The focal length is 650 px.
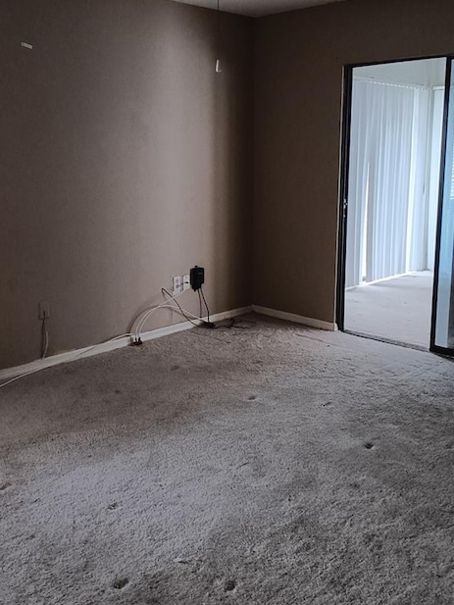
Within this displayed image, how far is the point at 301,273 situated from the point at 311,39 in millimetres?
1784

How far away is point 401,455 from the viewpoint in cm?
303

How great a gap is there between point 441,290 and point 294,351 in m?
1.09

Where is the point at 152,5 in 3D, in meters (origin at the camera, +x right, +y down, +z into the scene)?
(-0.52, -2.06, 4.36)

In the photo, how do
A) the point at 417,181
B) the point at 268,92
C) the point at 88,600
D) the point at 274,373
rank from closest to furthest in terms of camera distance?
the point at 88,600 < the point at 274,373 < the point at 268,92 < the point at 417,181

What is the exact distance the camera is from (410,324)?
5269mm

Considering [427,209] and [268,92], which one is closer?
[268,92]

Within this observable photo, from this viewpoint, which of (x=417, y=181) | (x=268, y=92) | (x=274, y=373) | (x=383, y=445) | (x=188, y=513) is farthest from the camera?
(x=417, y=181)

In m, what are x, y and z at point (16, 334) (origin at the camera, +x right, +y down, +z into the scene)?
(-1.30, 0.20, 4.02)

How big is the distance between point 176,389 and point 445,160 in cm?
231

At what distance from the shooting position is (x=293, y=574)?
2.22 meters

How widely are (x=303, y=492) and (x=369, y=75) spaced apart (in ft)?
15.6

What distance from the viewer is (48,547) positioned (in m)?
2.36

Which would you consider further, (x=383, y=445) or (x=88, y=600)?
(x=383, y=445)

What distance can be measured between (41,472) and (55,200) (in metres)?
1.83

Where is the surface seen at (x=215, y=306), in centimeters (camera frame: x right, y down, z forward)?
(-10, 3, 527)

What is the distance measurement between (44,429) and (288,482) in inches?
50.6

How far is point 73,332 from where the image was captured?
14.2ft

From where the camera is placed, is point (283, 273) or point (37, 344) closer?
point (37, 344)

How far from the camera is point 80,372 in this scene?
13.4ft

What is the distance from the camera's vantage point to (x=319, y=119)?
4782 mm

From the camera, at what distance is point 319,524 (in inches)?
98.5

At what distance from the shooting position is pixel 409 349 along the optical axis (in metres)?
4.59
